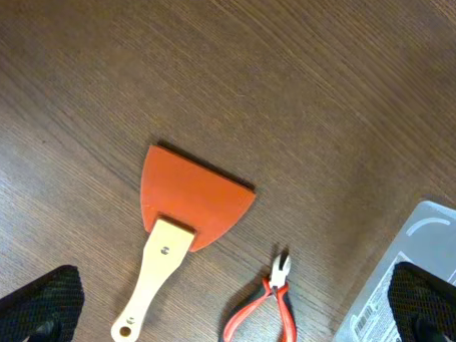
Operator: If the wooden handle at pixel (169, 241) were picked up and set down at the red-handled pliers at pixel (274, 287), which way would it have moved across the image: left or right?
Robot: right
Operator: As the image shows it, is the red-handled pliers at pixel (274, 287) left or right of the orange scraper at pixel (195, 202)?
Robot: right
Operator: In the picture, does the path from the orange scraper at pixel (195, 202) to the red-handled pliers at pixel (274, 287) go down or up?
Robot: down
